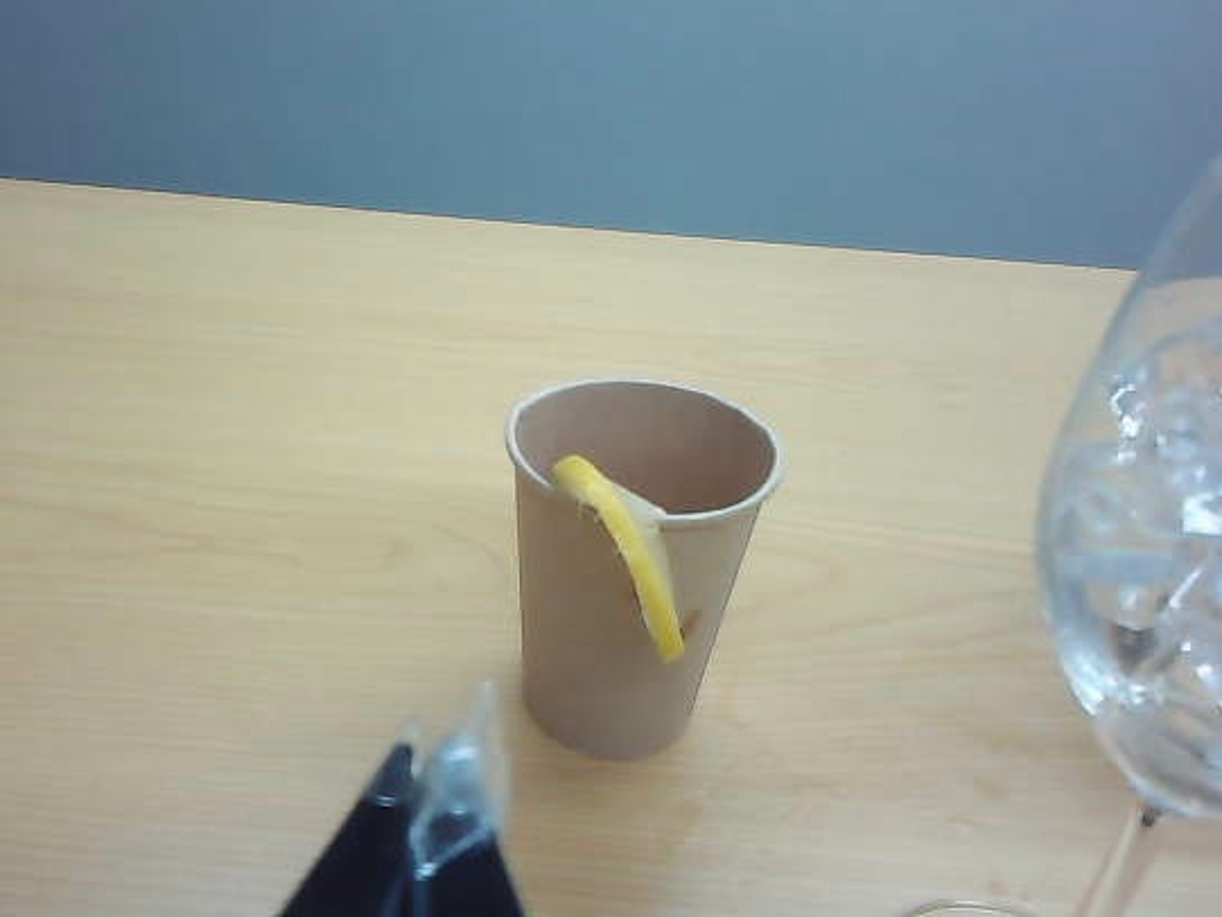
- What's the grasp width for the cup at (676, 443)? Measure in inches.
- 2.4 in
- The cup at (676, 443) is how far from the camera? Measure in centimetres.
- 31.5 cm
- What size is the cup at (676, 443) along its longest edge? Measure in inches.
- 4.3 in
